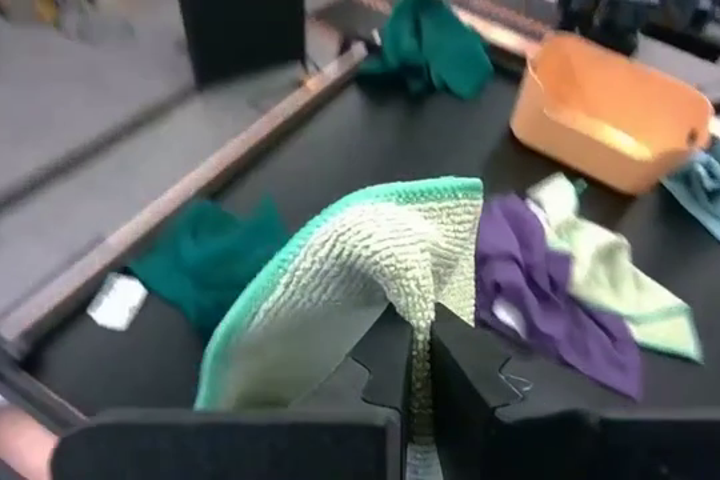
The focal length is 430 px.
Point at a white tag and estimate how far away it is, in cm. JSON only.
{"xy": [114, 307], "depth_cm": 45.6}
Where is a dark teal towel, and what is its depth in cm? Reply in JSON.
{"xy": [434, 55], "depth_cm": 78.4}
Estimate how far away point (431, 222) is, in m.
0.11
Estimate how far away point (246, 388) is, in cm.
11.9
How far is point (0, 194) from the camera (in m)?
1.49
